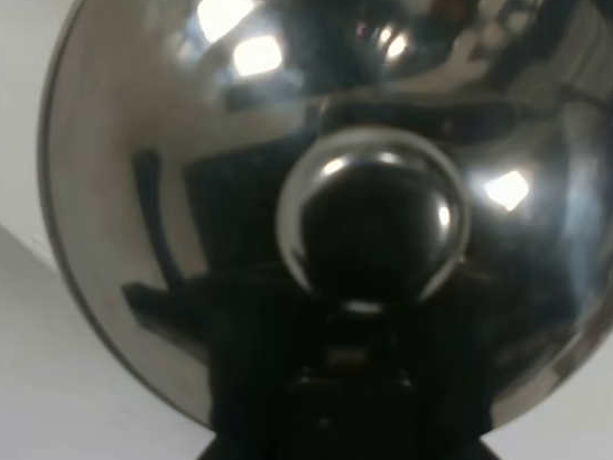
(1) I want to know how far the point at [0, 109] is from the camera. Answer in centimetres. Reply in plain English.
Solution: The camera is separated from the point at [0, 109] by 31.2cm.
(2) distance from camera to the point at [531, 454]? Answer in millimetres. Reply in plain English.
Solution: The point at [531, 454] lies at roughly 439mm from the camera.
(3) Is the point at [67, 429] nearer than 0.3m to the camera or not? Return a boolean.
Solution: False
